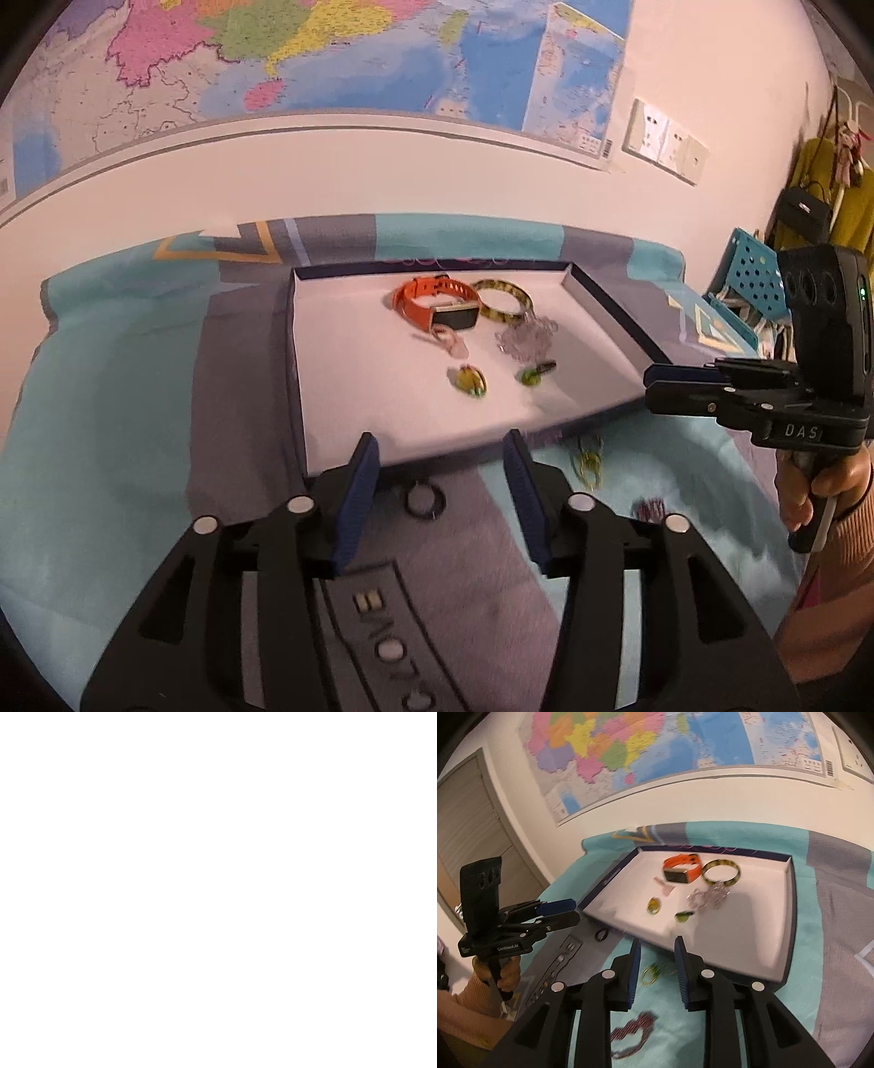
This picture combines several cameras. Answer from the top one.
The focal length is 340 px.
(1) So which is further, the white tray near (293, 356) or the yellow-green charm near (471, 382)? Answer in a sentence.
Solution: Comparing how far the white tray near (293, 356) and the yellow-green charm near (471, 382) are from the camera, the farther is the yellow-green charm.
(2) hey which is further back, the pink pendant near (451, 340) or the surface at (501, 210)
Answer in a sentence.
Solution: Of the two, the pink pendant near (451, 340) and the surface at (501, 210), the farther is the surface at (501, 210).
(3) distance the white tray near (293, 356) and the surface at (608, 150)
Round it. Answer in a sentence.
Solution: From the white tray near (293, 356) to the surface at (608, 150) it is 0.47 metres.
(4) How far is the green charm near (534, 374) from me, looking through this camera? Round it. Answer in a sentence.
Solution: From where the picture was taken, the green charm near (534, 374) is about 0.24 metres away.
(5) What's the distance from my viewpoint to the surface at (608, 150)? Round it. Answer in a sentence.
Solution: From the viewpoint of this photo, the surface at (608, 150) is 0.36 metres away.
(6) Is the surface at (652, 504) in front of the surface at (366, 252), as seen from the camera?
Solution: Yes.
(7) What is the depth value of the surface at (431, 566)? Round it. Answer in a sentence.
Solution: The surface at (431, 566) lies at roughly 0.14 metres from the camera.
